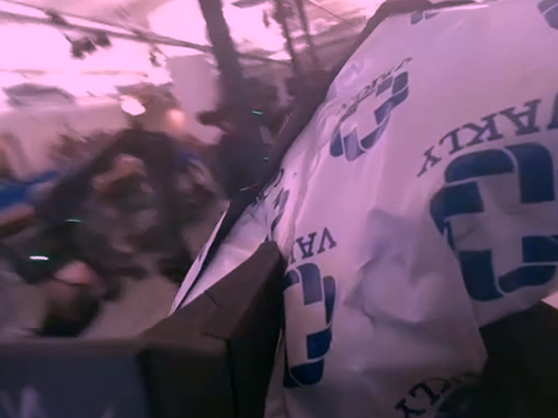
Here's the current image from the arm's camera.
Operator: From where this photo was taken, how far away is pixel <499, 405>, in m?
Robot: approximately 0.058 m
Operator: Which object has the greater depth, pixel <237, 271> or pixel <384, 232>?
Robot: pixel <237, 271>
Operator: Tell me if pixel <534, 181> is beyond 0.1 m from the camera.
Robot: no
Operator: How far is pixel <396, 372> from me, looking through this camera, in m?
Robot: approximately 0.066 m
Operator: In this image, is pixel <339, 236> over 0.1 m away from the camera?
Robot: no
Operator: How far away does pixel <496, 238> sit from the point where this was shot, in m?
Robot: approximately 0.060 m
